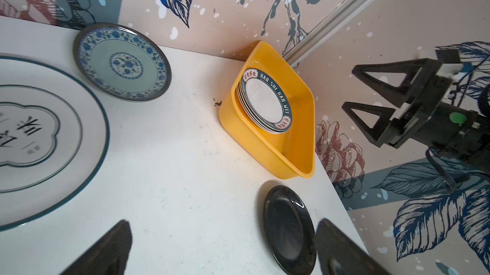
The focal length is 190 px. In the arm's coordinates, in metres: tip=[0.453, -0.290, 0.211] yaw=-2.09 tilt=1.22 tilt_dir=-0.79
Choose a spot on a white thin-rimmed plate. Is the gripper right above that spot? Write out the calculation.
White thin-rimmed plate: pixel (30, 126)
Going straight down, the gripper lands at: (120, 259)
Gap right in the image ≈ -0.133 m
Gap up in the image ≈ 0.113 m
Image right, in the arm's axes = (cos(yaw), sin(yaw)) = (cos(-2.09), sin(-2.09)) = (-0.496, -0.868)
Image up, in the arm's axes = (-sin(yaw), cos(yaw)) = (0.868, -0.496)
Move = gap right × image right + gap up × image up = -0.133 × (-0.496, -0.868) + 0.113 × (0.868, -0.496) = (0.164, 0.059) m
New position = tip + move = (0.453, -0.290) + (0.164, 0.059) = (0.617, -0.231) m
Distance to move = √(0.164² + 0.059²) = 0.174 m
Lined up (within 0.02 m)? 0.174 ≥ 0.02, so no
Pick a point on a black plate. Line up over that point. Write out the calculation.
Black plate: pixel (289, 228)
Going straight down, the gripper lands at: (120, 259)
Gap right in the image ≈ 0.301 m
Gap up in the image ≈ 0.057 m
Image right, in the arm's axes = (cos(yaw), sin(yaw)) = (cos(-2.09), sin(-2.09)) = (-0.496, -0.868)
Image up, in the arm's axes = (-sin(yaw), cos(yaw)) = (0.868, -0.496)
Move = gap right × image right + gap up × image up = 0.301 × (-0.496, -0.868) + 0.057 × (0.868, -0.496) = (-0.100, -0.290) m
New position = tip + move = (0.453, -0.290) + (-0.100, -0.290) = (0.353, -0.580) m
Distance to move = √((-0.100)² + (-0.290)²) = 0.307 m
Lined up already (within 0.02 m)? 0.307 ≥ 0.02, so no
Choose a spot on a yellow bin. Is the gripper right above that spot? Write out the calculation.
Yellow bin: pixel (260, 143)
Going straight down, the gripper lands at: (120, 259)
Gap right in the image ≈ 0.189 m
Gap up in the image ≈ 0.177 m
Image right, in the arm's axes = (cos(yaw), sin(yaw)) = (cos(-2.09), sin(-2.09)) = (-0.496, -0.868)
Image up, in the arm's axes = (-sin(yaw), cos(yaw)) = (0.868, -0.496)
Move = gap right × image right + gap up × image up = 0.189 × (-0.496, -0.868) + 0.177 × (0.868, -0.496) = (0.060, -0.252) m
New position = tip + move = (0.453, -0.290) + (0.060, -0.252) = (0.513, -0.542) m
Distance to move = √(0.060² + (-0.252)²) = 0.259 m
Lined up (within 0.02 m)? 0.259 ≥ 0.02, so no
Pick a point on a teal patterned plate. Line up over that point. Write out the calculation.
Teal patterned plate: pixel (123, 62)
Going straight down, the gripper lands at: (120, 259)
Gap right in the image ≈ -0.077 m
Gap up in the image ≈ 0.261 m
Image right, in the arm's axes = (cos(yaw), sin(yaw)) = (cos(-2.09), sin(-2.09)) = (-0.496, -0.868)
Image up, in the arm's axes = (-sin(yaw), cos(yaw)) = (0.868, -0.496)
Move = gap right × image right + gap up × image up = -0.077 × (-0.496, -0.868) + 0.261 × (0.868, -0.496) = (0.265, -0.063) m
New position = tip + move = (0.453, -0.290) + (0.265, -0.063) = (0.718, -0.353) m
Distance to move = √(0.265² + (-0.063)²) = 0.272 m
Lined up already (within 0.02 m)? 0.272 ≥ 0.02, so no
